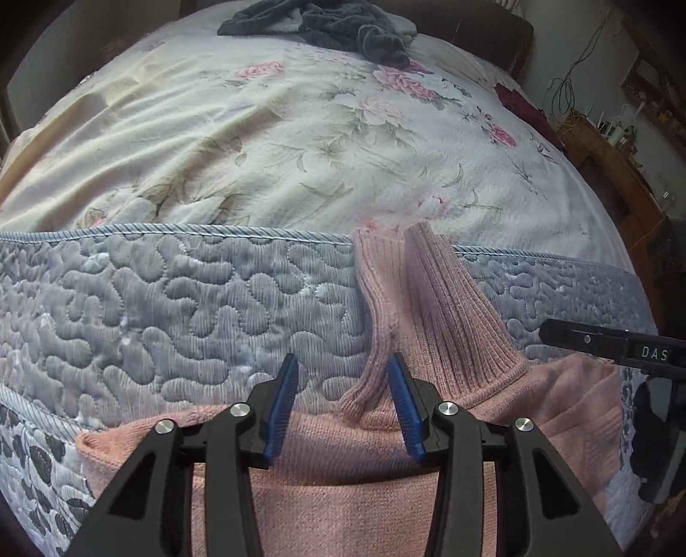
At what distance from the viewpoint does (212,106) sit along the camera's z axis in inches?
9.46

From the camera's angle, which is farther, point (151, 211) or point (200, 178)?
point (200, 178)

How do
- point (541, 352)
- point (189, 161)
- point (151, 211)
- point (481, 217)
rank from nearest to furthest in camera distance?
point (151, 211)
point (189, 161)
point (541, 352)
point (481, 217)

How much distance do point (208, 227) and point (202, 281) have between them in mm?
44

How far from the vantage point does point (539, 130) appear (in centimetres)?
64.4

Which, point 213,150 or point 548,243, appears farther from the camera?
point 548,243

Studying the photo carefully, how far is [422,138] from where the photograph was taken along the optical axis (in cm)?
32.8

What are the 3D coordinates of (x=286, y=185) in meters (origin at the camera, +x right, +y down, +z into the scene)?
(-0.050, -0.094, 0.216)

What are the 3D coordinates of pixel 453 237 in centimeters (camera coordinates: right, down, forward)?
(11.5, -5.7, 25.3)

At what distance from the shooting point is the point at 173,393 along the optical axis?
0.127 m

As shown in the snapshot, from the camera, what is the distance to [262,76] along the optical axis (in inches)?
11.68

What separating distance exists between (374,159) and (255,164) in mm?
133

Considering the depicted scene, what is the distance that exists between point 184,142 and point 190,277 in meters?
0.162

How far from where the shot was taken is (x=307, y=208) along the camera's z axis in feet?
0.695

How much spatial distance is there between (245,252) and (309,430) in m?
0.125

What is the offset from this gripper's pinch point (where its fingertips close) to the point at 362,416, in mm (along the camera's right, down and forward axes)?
(12, 40, 15)

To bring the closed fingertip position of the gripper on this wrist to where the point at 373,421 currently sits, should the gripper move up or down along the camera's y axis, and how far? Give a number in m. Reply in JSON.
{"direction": "down", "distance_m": 0.042}

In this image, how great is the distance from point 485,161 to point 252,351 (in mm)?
432

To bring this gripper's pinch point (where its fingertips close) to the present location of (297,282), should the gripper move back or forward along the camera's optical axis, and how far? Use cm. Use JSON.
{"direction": "forward", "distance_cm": 5.1}

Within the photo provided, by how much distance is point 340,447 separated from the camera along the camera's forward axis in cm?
12.3

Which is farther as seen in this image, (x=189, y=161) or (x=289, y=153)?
(x=289, y=153)

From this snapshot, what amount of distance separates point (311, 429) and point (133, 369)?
0.116m

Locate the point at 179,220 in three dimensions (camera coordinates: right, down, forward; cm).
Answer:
(-12.5, -5.5, 16.8)

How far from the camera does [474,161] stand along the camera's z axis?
0.337 meters

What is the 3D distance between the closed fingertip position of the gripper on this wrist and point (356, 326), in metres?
0.056

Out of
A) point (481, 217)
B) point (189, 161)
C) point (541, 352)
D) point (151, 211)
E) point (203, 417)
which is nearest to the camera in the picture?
point (203, 417)

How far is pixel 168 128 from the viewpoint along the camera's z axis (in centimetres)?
20.9
